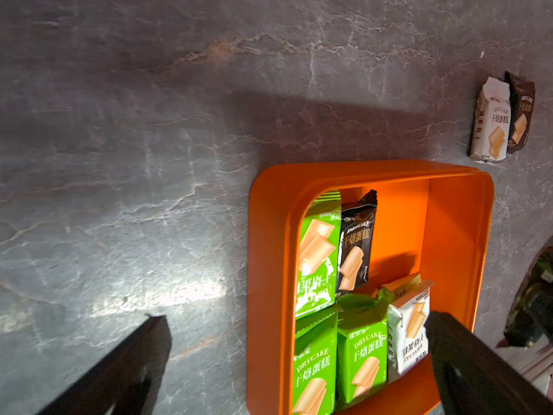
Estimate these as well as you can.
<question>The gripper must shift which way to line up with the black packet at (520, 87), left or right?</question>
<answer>Right, as far as I can tell.</answer>
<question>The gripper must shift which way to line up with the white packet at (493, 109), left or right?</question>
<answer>Right, as far as I can tell.</answer>
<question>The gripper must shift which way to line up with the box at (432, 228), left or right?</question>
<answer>Right, as far as I can tell.</answer>
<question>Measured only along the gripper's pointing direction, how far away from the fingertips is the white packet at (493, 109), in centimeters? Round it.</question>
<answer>22 cm ahead.</answer>
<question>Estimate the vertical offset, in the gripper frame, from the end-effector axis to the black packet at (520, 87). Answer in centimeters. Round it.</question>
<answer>Move 3 cm up.</answer>
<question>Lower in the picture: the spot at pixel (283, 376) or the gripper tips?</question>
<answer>The spot at pixel (283, 376) is lower in the picture.</answer>
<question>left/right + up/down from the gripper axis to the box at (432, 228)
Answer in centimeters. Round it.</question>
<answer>Move 13 cm right and 8 cm down.</answer>
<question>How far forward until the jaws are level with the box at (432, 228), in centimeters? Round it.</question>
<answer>16 cm along the approach axis.</answer>
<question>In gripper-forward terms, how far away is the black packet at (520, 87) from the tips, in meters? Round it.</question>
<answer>Something like 0.26 m.</answer>
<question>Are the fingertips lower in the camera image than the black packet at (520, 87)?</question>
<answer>Yes.</answer>
